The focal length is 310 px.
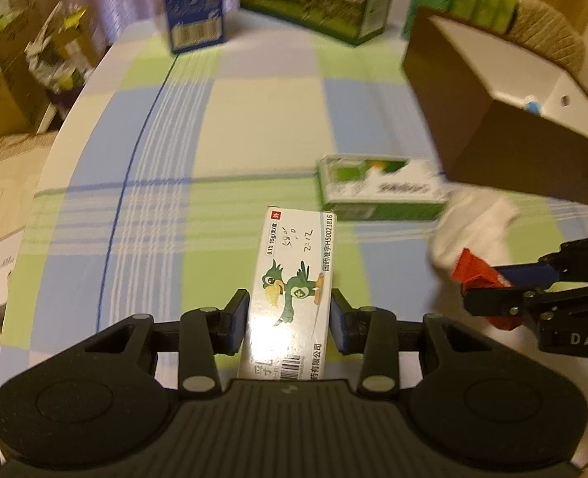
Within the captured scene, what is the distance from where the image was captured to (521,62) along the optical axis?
1.186 feet

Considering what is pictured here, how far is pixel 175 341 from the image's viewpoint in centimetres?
9.2

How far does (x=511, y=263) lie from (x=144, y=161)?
1.326 feet

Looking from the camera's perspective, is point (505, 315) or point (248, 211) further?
point (248, 211)

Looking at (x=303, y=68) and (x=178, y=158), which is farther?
(x=303, y=68)

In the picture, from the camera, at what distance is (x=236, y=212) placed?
27.1 cm

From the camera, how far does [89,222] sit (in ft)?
0.829

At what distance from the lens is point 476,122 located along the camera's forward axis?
24.0 centimetres

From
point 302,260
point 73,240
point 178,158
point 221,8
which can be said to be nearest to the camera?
point 302,260

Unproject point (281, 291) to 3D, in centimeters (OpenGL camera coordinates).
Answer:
(-0.6, -2.4, -14.0)

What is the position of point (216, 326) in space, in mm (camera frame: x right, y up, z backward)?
(-27, -31, -103)

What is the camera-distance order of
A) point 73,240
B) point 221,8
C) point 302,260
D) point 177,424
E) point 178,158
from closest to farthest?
1. point 177,424
2. point 302,260
3. point 73,240
4. point 178,158
5. point 221,8

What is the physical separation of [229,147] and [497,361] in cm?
30.2

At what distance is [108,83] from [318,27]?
36.5 cm

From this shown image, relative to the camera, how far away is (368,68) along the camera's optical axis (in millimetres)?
412

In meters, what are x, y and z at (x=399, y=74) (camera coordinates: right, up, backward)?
(0.167, 0.255, -0.414)

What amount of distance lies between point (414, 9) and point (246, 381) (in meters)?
0.624

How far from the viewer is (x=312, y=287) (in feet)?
0.462

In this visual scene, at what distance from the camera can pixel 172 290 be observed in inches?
9.12

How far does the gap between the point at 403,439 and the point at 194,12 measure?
1.653 ft

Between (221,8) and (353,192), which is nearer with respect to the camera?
(353,192)

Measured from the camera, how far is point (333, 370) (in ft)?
0.699

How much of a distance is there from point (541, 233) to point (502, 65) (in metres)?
0.312
